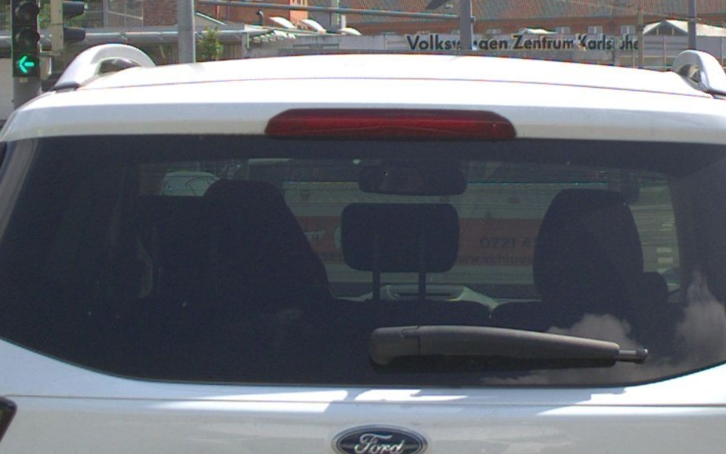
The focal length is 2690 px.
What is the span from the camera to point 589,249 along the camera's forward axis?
3612 millimetres

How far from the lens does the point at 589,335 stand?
365cm

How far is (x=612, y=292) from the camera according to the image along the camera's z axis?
3644mm

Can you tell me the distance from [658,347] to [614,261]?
13 centimetres

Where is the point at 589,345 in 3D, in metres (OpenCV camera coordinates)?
(0.30, 0.16, 3.61)

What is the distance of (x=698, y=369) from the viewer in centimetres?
364

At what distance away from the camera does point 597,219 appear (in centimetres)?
371

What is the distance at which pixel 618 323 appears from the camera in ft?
11.9

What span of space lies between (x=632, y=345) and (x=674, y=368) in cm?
7

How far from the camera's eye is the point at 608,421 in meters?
3.60

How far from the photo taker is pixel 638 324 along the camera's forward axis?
3654 millimetres

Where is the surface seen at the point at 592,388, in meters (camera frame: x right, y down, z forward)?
(0.31, 0.22, 3.64)

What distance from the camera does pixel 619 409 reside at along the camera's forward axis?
11.9ft

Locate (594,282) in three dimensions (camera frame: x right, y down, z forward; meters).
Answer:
(0.32, 0.08, 3.68)
